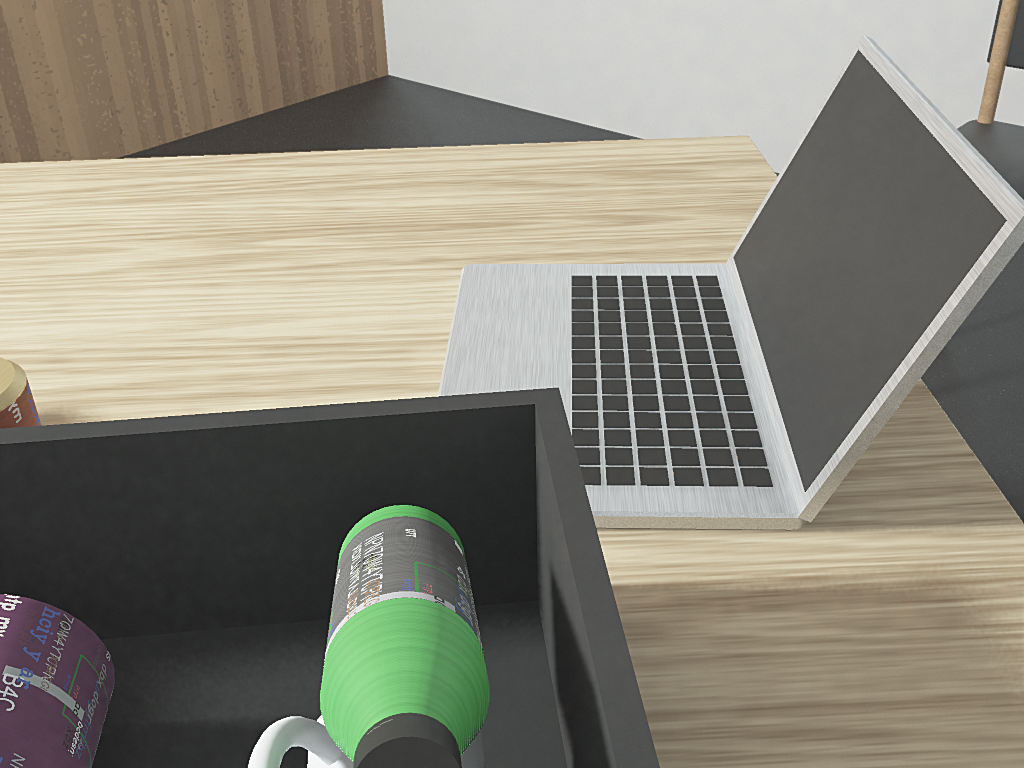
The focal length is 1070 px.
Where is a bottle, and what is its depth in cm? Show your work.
Location: (403, 645)
Edges: (328, 636), (479, 636)
Size in the image = 479 - 328 = 151 px
True size ≈ 4.9 cm
Depth = focal length * true size / size in the image = 1070 * 4.9 / 151 = 34.7 cm
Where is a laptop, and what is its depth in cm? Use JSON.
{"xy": [762, 329], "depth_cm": 71.7}
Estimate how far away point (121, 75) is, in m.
3.183
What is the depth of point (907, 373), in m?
0.525
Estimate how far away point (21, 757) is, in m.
0.374
